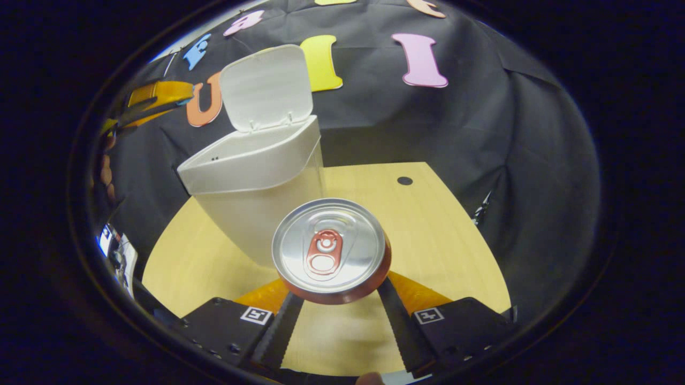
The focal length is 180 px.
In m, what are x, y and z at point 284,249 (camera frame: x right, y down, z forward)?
(-0.032, 0.026, 0.095)

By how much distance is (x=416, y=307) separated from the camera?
0.08 m

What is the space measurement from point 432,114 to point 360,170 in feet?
1.23

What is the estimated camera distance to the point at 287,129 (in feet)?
0.94

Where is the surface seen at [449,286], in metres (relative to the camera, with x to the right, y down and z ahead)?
(0.211, 0.170, 0.259)

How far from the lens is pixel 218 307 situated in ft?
0.20

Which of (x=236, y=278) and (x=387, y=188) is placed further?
(x=387, y=188)

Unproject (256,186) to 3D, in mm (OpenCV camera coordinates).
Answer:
(-87, -27, 167)

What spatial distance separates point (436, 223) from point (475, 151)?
48.4 cm

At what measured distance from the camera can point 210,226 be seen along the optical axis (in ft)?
1.55

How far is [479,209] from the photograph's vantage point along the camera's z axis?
723 mm

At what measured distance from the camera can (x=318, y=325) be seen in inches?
9.48

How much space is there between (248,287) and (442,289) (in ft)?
1.30

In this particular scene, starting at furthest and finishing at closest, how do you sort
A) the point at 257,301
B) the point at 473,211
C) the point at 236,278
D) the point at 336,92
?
the point at 473,211
the point at 336,92
the point at 236,278
the point at 257,301

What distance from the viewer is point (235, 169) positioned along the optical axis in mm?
151

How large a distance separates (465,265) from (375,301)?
0.685 ft

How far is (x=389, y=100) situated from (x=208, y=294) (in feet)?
2.77

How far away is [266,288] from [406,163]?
0.69 meters

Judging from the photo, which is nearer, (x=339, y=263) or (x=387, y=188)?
(x=339, y=263)

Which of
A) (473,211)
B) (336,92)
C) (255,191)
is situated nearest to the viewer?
(255,191)

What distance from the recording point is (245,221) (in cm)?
21.5

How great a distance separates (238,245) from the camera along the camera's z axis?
27.5 cm

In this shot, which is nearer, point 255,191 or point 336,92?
point 255,191
